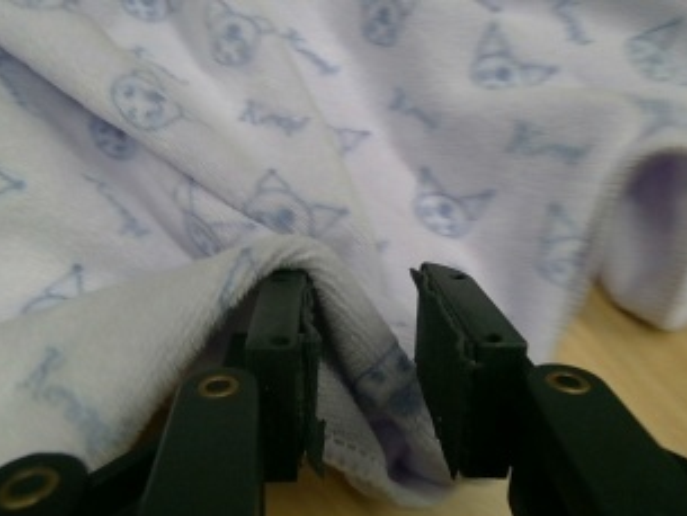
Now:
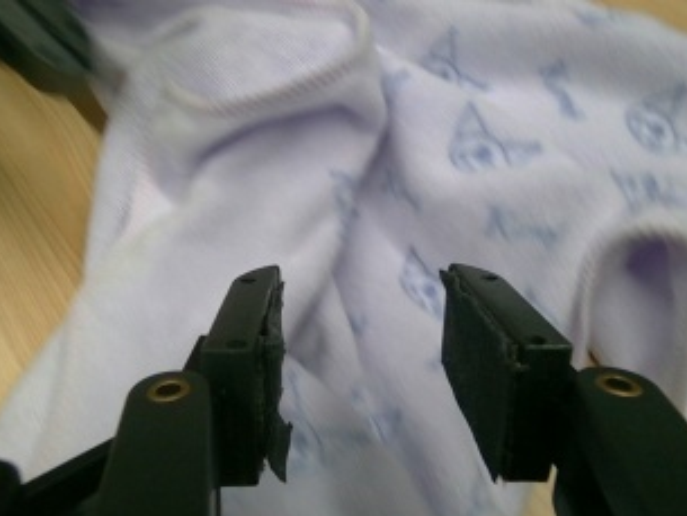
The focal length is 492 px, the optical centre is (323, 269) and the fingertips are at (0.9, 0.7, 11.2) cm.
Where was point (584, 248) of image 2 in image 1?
[607, 165]
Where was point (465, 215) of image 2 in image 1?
[489, 130]
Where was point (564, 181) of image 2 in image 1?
[590, 101]
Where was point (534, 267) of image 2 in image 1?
[557, 183]
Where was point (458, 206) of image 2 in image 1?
[482, 121]
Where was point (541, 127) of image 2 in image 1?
[553, 51]
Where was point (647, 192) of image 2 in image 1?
[659, 115]
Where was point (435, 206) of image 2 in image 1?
[457, 122]
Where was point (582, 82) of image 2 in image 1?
[590, 9]
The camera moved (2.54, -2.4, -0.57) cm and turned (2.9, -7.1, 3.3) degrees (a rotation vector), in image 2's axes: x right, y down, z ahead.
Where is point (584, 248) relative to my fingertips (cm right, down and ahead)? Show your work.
Same point in image 1: (607, 165)
Lens distortion: small
Corrected for the turn = (607, 165) rotated by (-2.9, 7.1, -3.3) degrees = (685, 164)
Parallax in x = 685 - 584 = 101 px
Pixels from centre = 685 - 323 = 362 px
Depth = (focal length * move right - pixels from centre * move ahead) / parallax = (492 * 2.54 - 362 * (-0.57)) / 101 = (1249.68 - (-206.34)) / 101 = 1456.02 / 101 = 14.4 cm
Right of the camera = (x - centre x) * depth / focal length = (584 - 323) * 14.4 / 492 = 7.6 cm
Down from the camera = (y - centre y) * depth / focal length = (248 - 269) * 14.4 / 492 = -0.6 cm
From the fingertips = (right, down, depth) - fingertips = (7.6, -0.6, 14.4) - (0.9, 0.7, 11.2) = (6.7, -1.3, 3.2) cm
Between the fingers? no
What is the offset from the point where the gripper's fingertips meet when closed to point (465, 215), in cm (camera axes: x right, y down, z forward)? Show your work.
Same point in image 1: (489, 130)
Lens distortion: small
Corrected for the turn = (489, 130) rotated by (-2.9, 7.1, -3.3) degrees = (549, 139)
Parallax in x = 549 - 465 = 84 px
Pixels from centre = 549 - 323 = 226 px
Depth = (focal length * move right - pixels from centre * move ahead) / parallax = (492 * 2.54 - 226 * (-0.57)) / 84 = (1249.68 - (-128.82)) / 84 = 1378.5 / 84 = 16.4 cm
Right of the camera = (x - centre x) * depth / focal length = (465 - 323) * 16.4 / 492 = 4.7 cm
Down from the camera = (y - centre y) * depth / focal length = (215 - 269) * 16.4 / 492 = -1.8 cm
From the fingertips = (right, down, depth) - fingertips = (4.7, -1.8, 16.4) - (0.9, 0.7, 11.2) = (3.8, -2.5, 5.2) cm
Between the fingers? no
